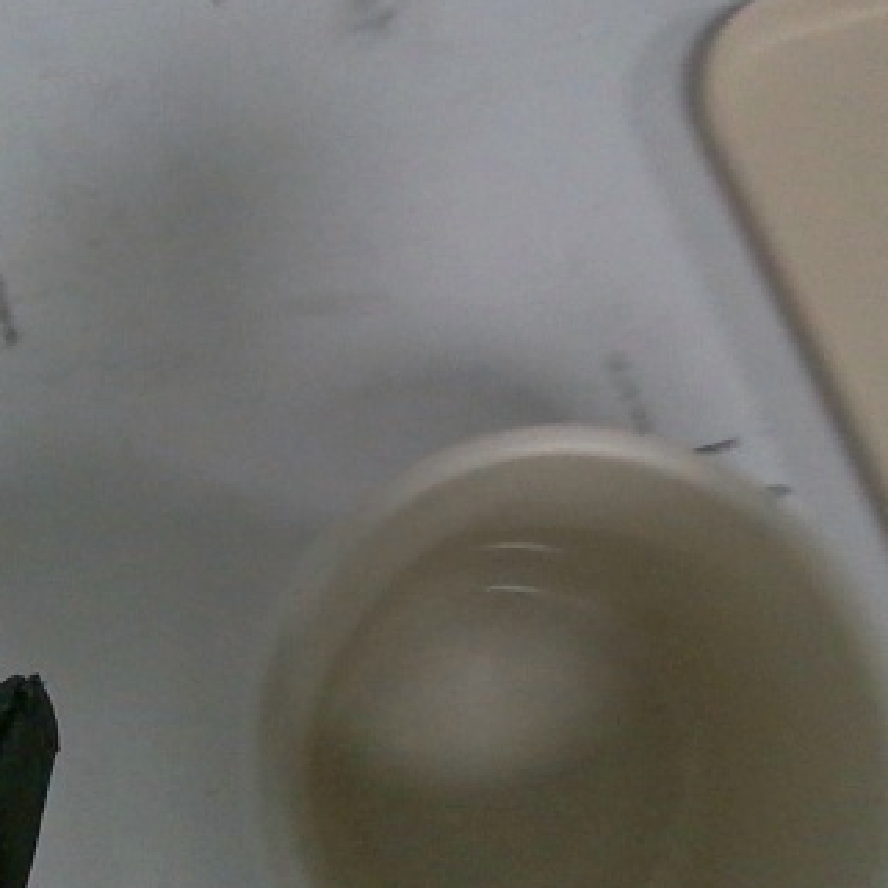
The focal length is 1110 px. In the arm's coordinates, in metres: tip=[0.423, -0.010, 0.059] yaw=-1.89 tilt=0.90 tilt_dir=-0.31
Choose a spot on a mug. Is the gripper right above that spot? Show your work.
Mug: at (585, 748)
Going straight down, the gripper lands at: (406, 797)
Error right in the image: about 0.037 m
Error up in the image: about 0.011 m
Image right, in the arm's axes = (cos(yaw), sin(yaw)) = (cos(-1.89), sin(-1.89)) = (-0.314, -0.949)
Image up, in the arm's axes = (-sin(yaw), cos(yaw)) = (0.949, -0.314)
Move = error right * image right + error up * image up = 0.037 * (-0.314, -0.949) + 0.011 * (0.949, -0.314) = (-0.001, -0.039) m
Goal = tip + move = (0.423, -0.010) + (-0.001, -0.039) = (0.422, -0.049) m
Distance to move = sqrt((-0.001)^2 + (-0.039)^2) = 0.039 m
Lined up (within 0.02 m)? 0.039 >= 0.02, so no
